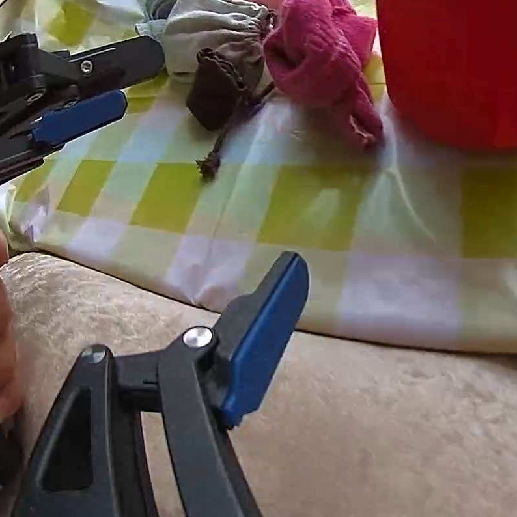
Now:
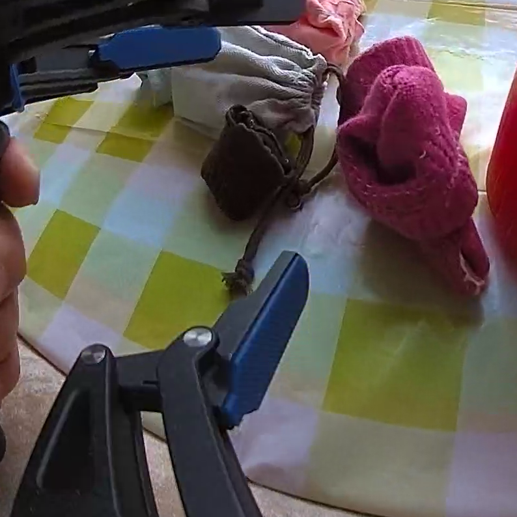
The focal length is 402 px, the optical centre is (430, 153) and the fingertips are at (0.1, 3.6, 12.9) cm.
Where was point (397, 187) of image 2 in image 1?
[297, 69]
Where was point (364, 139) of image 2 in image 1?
[278, 44]
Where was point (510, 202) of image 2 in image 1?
[396, 79]
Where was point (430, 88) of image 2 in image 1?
[313, 1]
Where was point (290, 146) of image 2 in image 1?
[246, 73]
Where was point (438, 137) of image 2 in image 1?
[318, 30]
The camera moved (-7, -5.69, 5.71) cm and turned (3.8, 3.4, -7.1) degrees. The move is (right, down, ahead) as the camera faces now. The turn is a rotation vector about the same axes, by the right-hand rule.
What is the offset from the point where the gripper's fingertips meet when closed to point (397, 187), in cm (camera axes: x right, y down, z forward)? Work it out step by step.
Same point in image 1: (297, 69)
Lens distortion: too large to triangulate
Depth by eye ≈ 16.7 cm
Right of the camera = (x - centre x) * depth / focal length = (397 - 430) * 16.7 / 402 = -1.4 cm
Down from the camera = (y - centre y) * depth / focal length = (187 - 153) * 16.7 / 402 = 1.4 cm
Offset = (right, down, depth) - fingertips = (-1.4, 1.4, 16.7) - (0.1, 3.6, 12.9) = (-1.5, -2.2, 3.8) cm
Would closing now pinch that exact spot? no
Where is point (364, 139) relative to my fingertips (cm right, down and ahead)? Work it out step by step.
Same point in image 1: (278, 44)
Lens distortion: too large to triangulate
Depth by eye ≈ 17.5 cm
Right of the camera = (x - centre x) * depth / focal length = (364 - 430) * 17.5 / 402 = -2.9 cm
Down from the camera = (y - centre y) * depth / focal length = (139 - 153) * 17.5 / 402 = -0.6 cm
Offset = (right, down, depth) - fingertips = (-2.9, -0.6, 17.5) - (0.1, 3.6, 12.9) = (-3.0, -4.2, 4.6) cm
Would closing now pinch that exact spot? no
